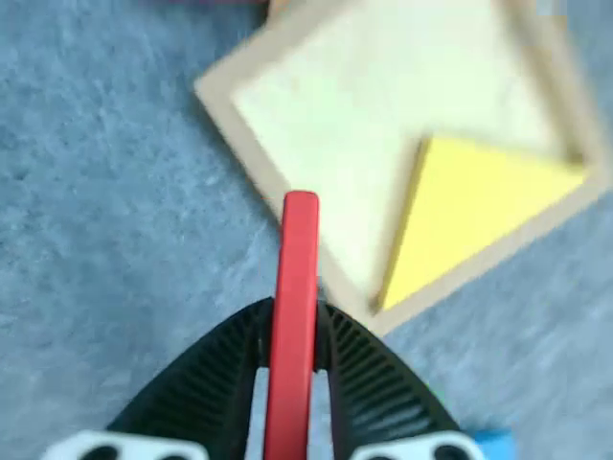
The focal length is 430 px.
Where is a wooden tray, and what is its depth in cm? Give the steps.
Pixel: (254, 144)
Edge pixels: (270, 208), (564, 18)
Apparent size = sqrt((564 - 270)**2 + (208 - 18)**2) = 350 px
Physical size ~ 12.9 cm
Distance = focal length * physical size / apparent size = 430 * 12.9 / 350 = 15.8 cm
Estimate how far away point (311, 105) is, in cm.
15.8
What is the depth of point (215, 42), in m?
0.152
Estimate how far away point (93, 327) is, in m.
0.177
